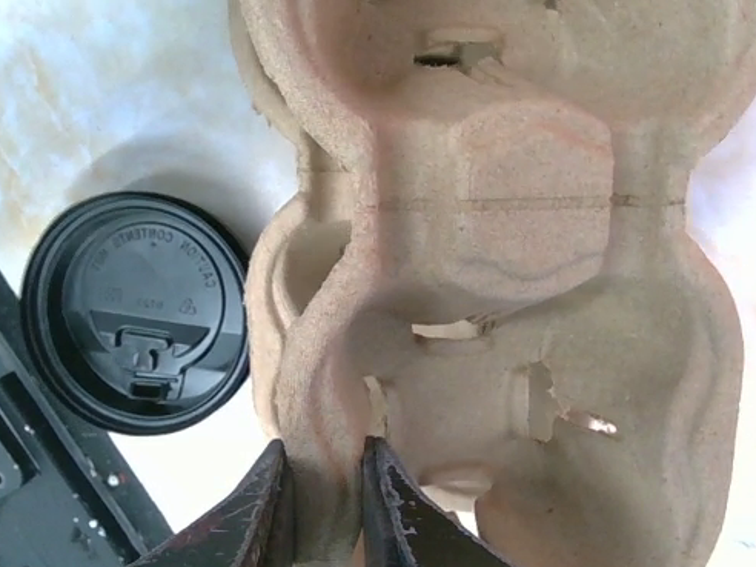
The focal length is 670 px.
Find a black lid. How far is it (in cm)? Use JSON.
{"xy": [134, 280], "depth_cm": 25.9}
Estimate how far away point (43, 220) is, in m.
0.28
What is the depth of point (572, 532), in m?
0.17
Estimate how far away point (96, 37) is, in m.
0.26
